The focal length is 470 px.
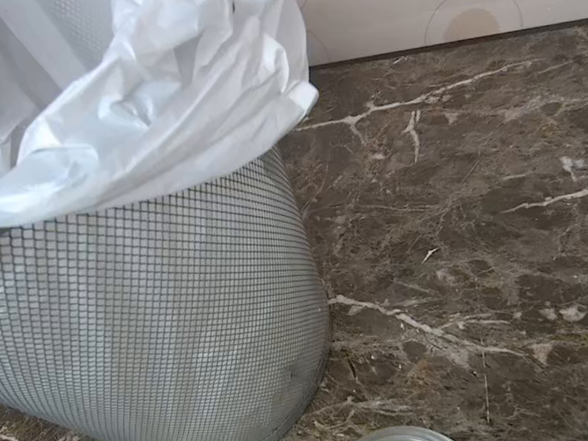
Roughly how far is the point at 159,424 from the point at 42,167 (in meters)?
0.187

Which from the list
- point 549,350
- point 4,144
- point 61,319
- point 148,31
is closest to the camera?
point 148,31

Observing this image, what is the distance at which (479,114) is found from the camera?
48.8 centimetres

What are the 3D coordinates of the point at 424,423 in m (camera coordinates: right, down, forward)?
(0.090, 0.134, 0.326)

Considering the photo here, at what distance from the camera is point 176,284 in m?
0.214

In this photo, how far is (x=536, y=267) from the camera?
1.225ft

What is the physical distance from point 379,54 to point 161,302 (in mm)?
496

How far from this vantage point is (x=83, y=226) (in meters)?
0.161

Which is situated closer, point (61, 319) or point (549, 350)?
point (61, 319)

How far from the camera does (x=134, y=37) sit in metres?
0.130

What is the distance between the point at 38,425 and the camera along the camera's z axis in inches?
16.67

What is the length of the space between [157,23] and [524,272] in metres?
0.333

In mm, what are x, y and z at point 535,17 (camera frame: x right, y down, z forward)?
(263, -205, 567)

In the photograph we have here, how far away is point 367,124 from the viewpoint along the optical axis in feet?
1.744

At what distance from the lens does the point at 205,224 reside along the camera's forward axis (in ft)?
0.705

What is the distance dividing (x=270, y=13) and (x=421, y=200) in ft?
0.999

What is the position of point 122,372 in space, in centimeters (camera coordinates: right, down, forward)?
(-8.4, 6.9, 21.5)

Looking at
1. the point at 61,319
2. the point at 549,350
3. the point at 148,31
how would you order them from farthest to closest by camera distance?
the point at 549,350 → the point at 61,319 → the point at 148,31

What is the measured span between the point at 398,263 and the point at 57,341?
29.7cm

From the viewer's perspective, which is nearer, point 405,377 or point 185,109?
point 185,109

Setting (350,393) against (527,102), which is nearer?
(350,393)

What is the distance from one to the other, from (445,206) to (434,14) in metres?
0.265

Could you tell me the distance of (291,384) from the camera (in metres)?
0.322
